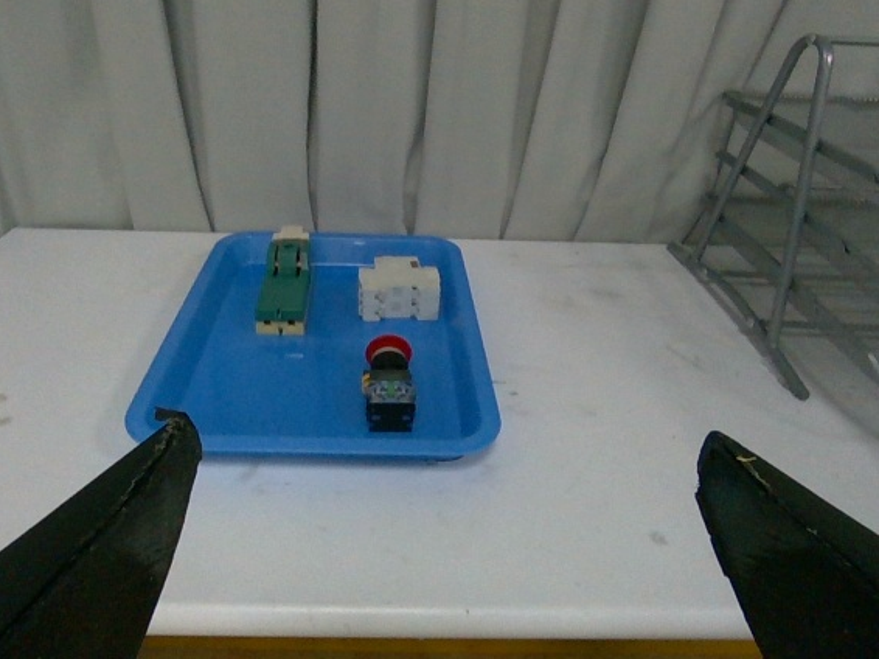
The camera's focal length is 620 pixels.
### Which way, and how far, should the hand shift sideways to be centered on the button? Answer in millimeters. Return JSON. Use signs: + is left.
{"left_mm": 5}

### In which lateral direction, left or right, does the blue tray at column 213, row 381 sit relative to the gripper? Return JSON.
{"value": "left"}

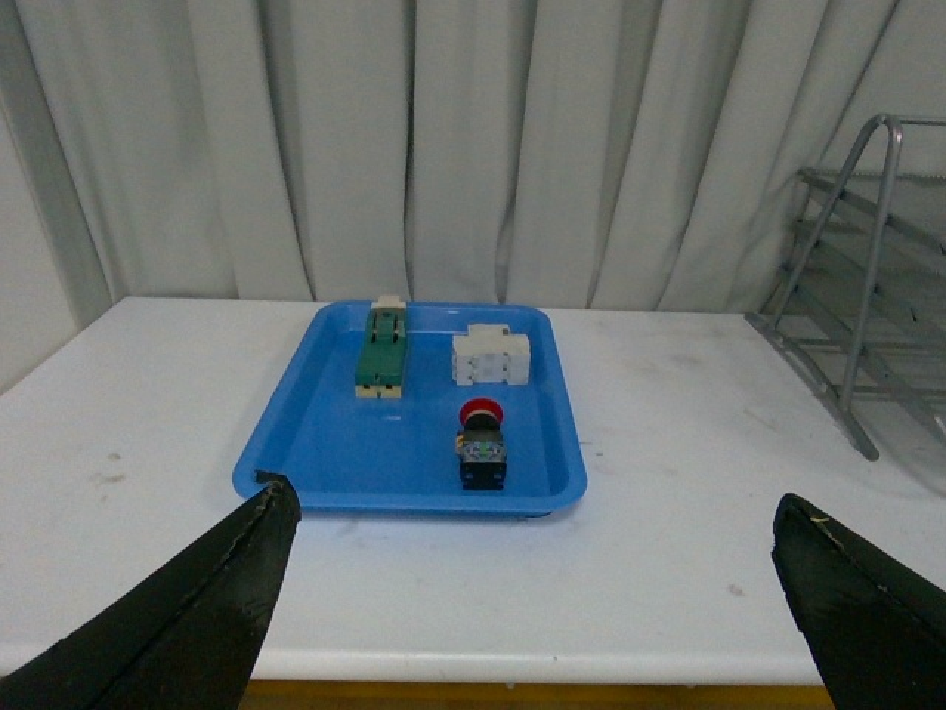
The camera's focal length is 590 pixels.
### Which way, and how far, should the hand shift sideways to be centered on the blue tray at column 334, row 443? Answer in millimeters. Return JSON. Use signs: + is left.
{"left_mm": 126}

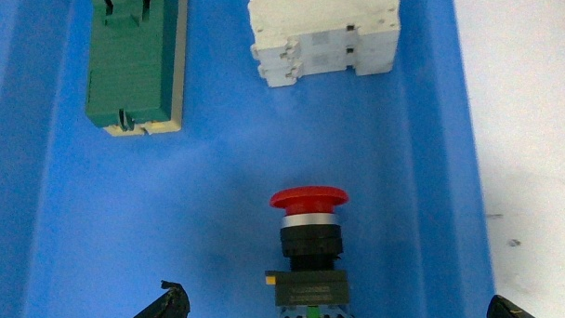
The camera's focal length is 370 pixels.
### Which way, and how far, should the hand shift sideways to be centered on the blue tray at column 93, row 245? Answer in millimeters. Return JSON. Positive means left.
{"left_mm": 122}

